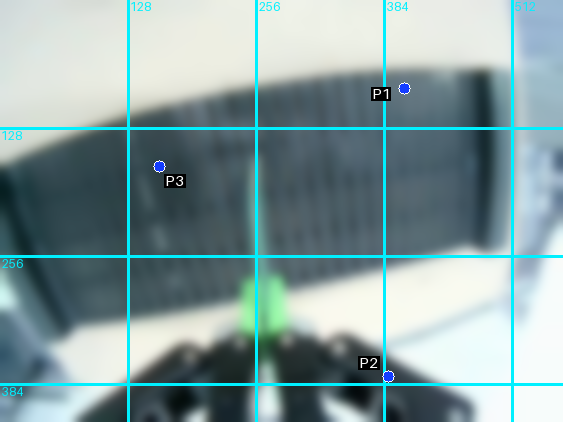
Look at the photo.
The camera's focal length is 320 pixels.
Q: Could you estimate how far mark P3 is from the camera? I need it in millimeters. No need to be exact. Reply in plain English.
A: Mark P3 sits about 231 millimeters away.
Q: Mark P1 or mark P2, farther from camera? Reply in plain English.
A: Mark P1 is further away.
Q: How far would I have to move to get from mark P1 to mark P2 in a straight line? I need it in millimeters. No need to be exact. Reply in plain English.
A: Somewhere around 224 millimeters.
